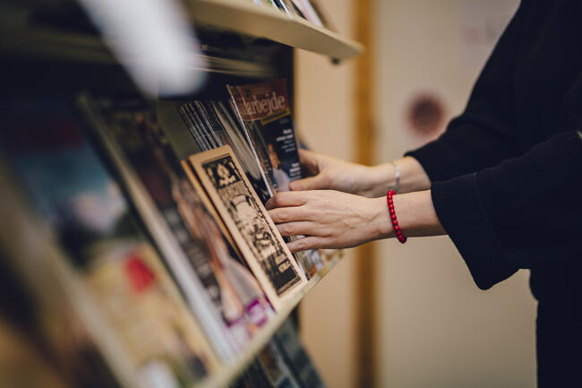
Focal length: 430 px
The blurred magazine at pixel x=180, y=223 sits 16.1 inches from the camera.
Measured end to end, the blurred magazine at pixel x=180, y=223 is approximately 10.6 inches.
